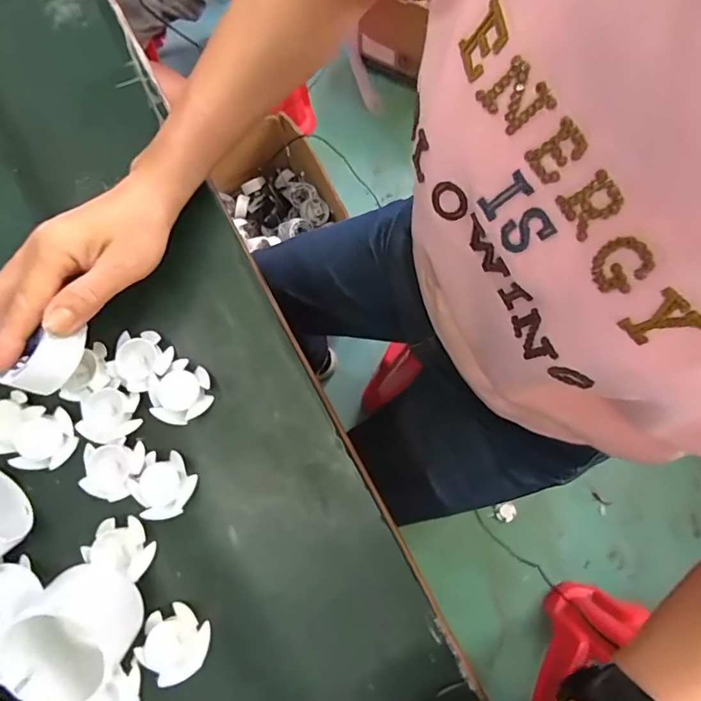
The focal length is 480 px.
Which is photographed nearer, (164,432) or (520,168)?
(520,168)

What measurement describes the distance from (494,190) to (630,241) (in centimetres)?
6.7

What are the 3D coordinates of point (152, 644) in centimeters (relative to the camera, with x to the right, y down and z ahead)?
(-12.0, 17.9, 29.5)

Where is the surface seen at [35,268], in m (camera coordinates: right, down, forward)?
(-0.182, -0.047, 0.279)

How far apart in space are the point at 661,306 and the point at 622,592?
0.96m

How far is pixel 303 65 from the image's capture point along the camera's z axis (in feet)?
1.14

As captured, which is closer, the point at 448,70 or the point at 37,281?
the point at 448,70

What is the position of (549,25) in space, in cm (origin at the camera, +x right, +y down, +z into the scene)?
(7.5, -12.2, 18.2)

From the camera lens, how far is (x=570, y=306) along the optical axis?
220 mm

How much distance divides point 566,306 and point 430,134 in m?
0.11

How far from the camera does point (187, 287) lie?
348mm

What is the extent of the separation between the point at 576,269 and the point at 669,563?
96.9 cm

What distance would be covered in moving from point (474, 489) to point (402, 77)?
39.04 inches

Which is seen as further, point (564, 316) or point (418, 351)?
point (418, 351)

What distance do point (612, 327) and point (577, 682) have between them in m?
0.18

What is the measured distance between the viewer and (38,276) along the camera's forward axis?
0.918ft

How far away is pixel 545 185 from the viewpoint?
21.5 cm

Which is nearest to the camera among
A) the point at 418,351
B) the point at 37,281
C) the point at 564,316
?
the point at 564,316

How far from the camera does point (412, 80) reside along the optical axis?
1143 mm

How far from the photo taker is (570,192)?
0.21m

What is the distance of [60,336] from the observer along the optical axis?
0.929 ft

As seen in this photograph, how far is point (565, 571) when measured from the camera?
966 millimetres

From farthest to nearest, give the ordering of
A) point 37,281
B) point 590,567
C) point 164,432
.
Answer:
point 590,567
point 164,432
point 37,281
